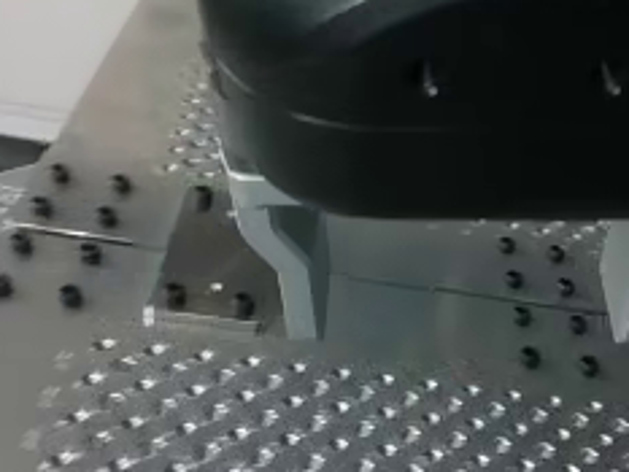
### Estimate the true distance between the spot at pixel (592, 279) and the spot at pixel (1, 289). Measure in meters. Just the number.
0.299

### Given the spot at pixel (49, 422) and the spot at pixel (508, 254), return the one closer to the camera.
spot at pixel (49, 422)

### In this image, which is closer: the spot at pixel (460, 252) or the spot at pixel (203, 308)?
spot at pixel (203, 308)

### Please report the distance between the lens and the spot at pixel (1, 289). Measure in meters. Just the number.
0.370

